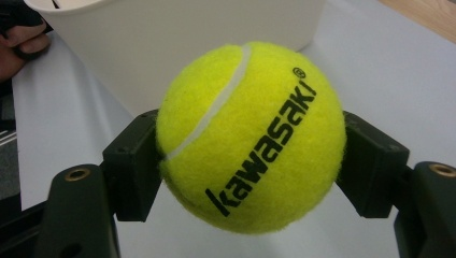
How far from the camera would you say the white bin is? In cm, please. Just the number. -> 15
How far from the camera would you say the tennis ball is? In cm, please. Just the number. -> 7
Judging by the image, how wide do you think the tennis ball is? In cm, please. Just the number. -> 6
